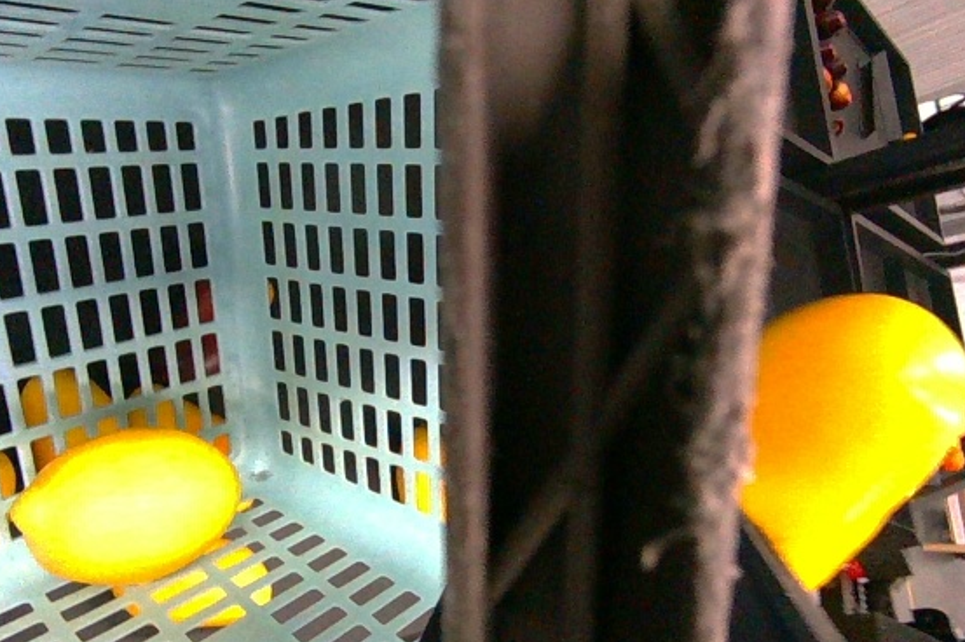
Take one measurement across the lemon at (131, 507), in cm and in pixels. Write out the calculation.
Actual size: about 6.2 cm
Opposite edges: (92, 440), (170, 572)
Apparent size = sqrt((170 - 92)^2 + (572 - 440)^2) = 153 px
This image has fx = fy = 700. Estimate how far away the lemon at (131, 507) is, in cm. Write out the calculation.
Distance from the camera = focal length * actual size / apparent size = 700 * 6.2 / 153 = 28.4 cm
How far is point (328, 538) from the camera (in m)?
0.324
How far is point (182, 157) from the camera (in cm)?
31.5
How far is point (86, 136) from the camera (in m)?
0.287
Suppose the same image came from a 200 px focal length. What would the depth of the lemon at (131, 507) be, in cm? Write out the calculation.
Distance from the camera = focal length * actual size / apparent size = 200 * 6.2 / 153 = 8.1 cm
